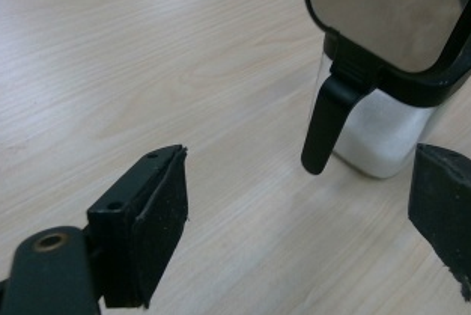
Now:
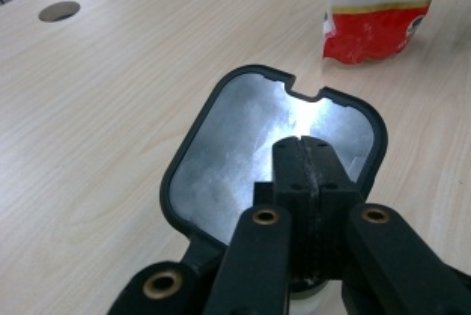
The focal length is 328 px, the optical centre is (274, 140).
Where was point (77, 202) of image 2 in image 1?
[201, 63]
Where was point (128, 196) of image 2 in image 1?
[243, 69]
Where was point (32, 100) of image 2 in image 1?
out of view
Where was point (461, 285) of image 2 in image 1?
on the gripper
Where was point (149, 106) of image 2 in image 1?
[266, 17]
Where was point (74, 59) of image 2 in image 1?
out of view
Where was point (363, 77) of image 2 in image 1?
hidden
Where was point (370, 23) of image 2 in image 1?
out of view
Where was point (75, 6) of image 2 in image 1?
out of view
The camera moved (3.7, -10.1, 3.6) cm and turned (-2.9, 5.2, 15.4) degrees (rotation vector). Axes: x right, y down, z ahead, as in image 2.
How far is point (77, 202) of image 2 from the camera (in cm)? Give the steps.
Match in image 1: (201, 63)
Lens distortion: small
With the camera's turn undone = (201, 63) rotated by (2.9, -5.2, -15.4) degrees = (147, 70)
Parallax in y = 70 - 202 = -132 px
Pixels from centre = 70 - 140 = -70 px
Depth = (focal length * move down - pixels from centre * move ahead) / parallax = (328 * (-10.1) - (-70) * 3.6) / (-132) = (-3312.8 - (-252)) / (-132) = -3060.8 / (-132) = 23.2 cm
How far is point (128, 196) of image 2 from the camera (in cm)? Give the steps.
Match in image 1: (243, 69)
Lens distortion: small
With the camera's turn undone = (243, 69) rotated by (2.9, -5.2, -15.4) degrees = (192, 66)
Parallax in y = 66 - 196 = -130 px
Pixels from centre = 66 - 140 = -74 px
Depth = (focal length * move down - pixels from centre * move ahead) / parallax = (328 * (-10.1) - (-74) * 3.6) / (-130) = (-3312.8 - (-266.4)) / (-130) = -3046.4 / (-130) = 23.4 cm
